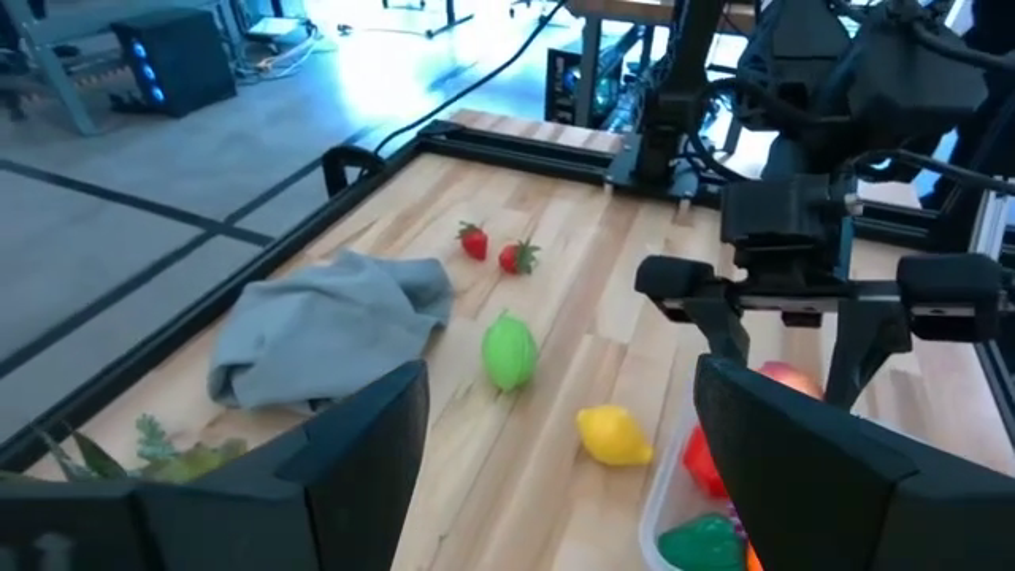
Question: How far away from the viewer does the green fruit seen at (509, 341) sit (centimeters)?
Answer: 44.6 cm

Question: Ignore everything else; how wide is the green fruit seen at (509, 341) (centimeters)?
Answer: 4.7 cm

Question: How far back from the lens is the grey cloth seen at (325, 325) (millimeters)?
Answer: 446 mm

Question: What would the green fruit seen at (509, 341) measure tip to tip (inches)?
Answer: 2.6 in

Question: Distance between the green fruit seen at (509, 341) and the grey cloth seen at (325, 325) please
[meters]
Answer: 0.160 m

